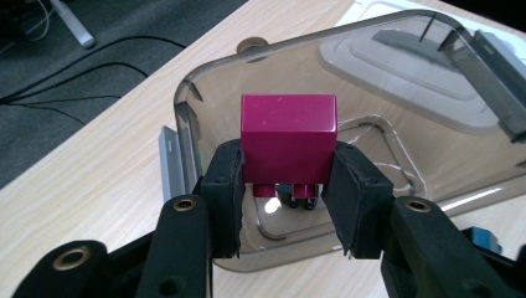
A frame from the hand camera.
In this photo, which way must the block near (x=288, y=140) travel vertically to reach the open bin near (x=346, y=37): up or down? up
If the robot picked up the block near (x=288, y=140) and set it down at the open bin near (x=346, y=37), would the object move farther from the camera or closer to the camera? farther
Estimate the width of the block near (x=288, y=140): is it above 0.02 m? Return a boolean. true
